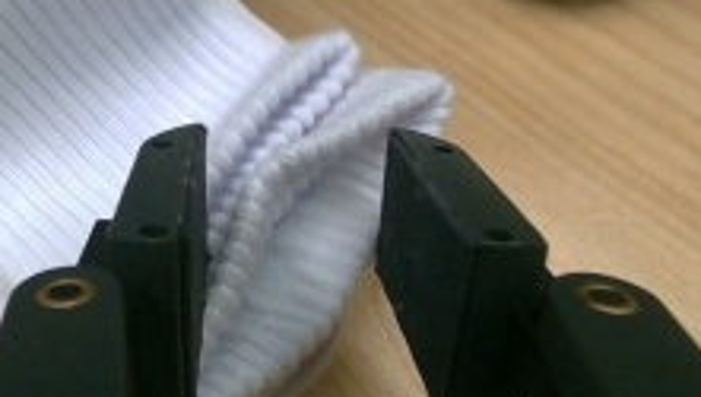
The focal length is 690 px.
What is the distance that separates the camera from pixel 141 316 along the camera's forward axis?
7.2 centimetres

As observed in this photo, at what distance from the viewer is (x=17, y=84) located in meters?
0.123

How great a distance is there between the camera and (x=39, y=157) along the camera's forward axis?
0.119m

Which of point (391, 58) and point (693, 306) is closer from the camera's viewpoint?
point (693, 306)

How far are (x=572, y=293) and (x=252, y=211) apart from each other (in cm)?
4.9

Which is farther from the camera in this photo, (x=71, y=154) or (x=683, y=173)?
(x=683, y=173)

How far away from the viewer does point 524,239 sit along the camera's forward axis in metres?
0.076

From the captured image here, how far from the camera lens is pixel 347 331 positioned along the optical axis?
11.8cm

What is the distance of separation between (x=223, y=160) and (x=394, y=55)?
0.063 meters

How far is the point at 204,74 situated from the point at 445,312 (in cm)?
7.9

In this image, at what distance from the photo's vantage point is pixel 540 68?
162mm

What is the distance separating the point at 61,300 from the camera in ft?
0.215

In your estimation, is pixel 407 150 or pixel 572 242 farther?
pixel 572 242

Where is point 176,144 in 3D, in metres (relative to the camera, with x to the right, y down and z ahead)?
(-0.024, -0.007, 0.091)

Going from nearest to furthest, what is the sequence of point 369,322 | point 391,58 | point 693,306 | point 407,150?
point 407,150 → point 369,322 → point 693,306 → point 391,58

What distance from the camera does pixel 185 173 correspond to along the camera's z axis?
0.277 feet

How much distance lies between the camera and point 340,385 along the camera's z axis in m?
0.125

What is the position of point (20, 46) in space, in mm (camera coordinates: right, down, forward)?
(-63, -29, 122)

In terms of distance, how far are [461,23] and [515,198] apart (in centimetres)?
4.7

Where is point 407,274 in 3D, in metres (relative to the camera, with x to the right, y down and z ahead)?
(0.007, 0.010, 0.093)

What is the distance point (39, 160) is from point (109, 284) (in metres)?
0.063

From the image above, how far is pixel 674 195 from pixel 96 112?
11.5 cm

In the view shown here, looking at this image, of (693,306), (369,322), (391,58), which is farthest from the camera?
(391,58)
